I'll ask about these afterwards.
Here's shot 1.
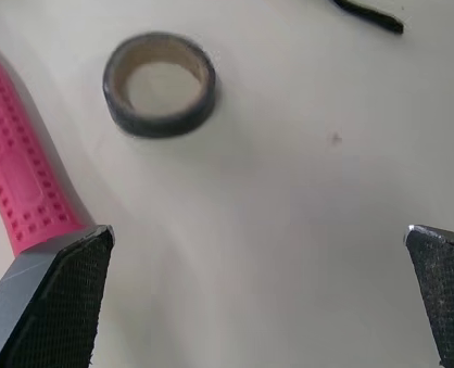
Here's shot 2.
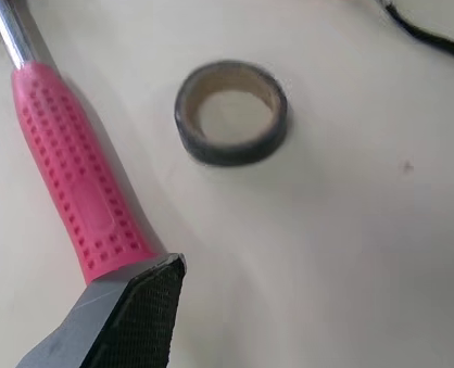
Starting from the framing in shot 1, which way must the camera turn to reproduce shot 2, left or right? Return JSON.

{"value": "left"}

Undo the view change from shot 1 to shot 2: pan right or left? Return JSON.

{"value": "right"}

